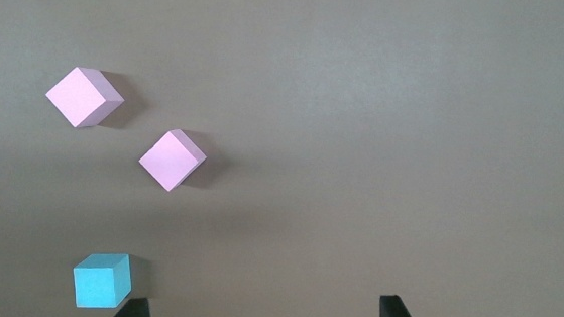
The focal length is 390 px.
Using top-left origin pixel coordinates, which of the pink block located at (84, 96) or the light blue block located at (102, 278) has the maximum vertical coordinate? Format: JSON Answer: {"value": "the light blue block"}
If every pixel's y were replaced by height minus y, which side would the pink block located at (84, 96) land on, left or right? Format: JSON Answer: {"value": "left"}
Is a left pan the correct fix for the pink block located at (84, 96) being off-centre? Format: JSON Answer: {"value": "yes"}
